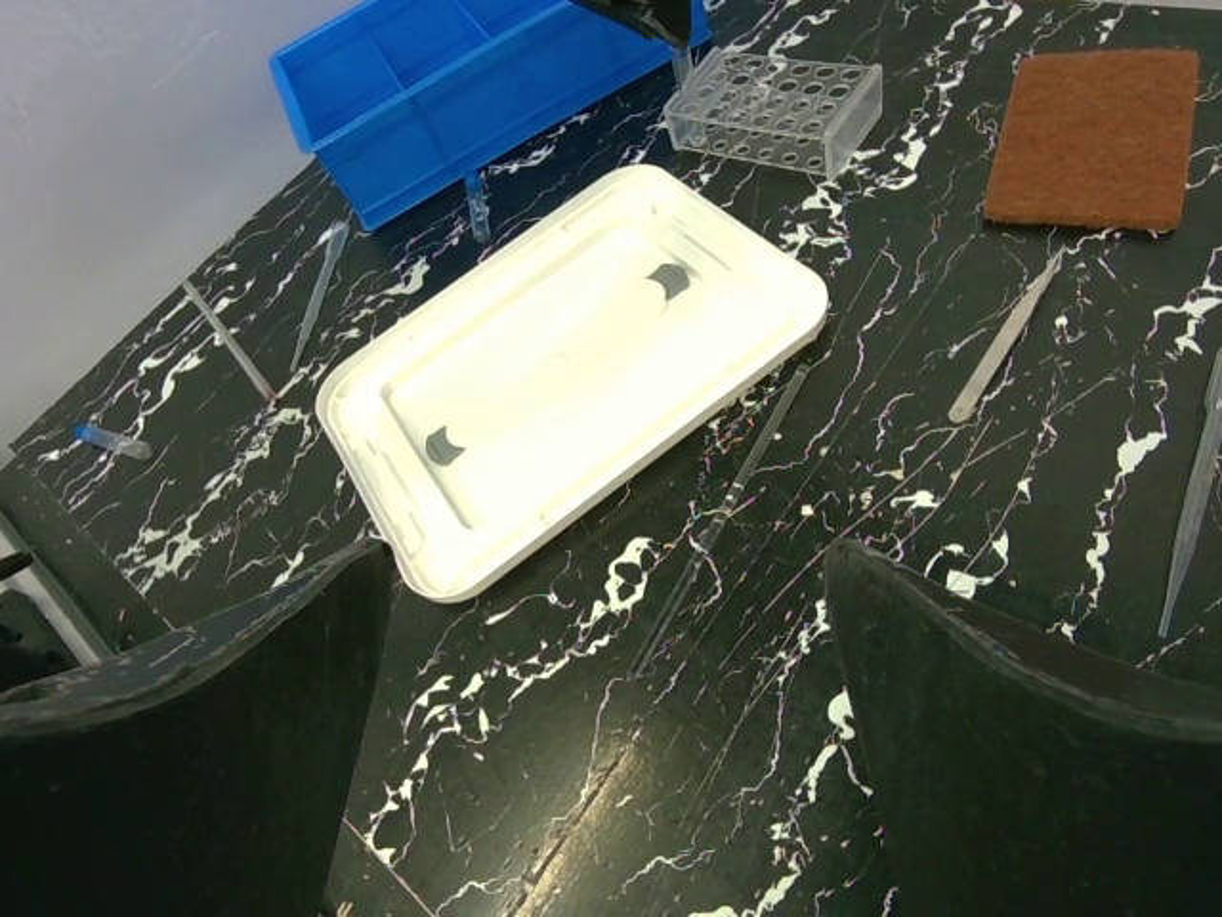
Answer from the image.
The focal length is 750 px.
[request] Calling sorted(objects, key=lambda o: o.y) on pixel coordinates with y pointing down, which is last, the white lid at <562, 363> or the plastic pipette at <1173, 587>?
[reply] the plastic pipette
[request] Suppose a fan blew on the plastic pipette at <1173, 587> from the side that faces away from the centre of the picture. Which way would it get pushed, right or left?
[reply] left
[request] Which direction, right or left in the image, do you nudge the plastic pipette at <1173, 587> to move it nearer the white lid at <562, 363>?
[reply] left
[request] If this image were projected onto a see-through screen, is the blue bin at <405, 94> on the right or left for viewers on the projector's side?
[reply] left
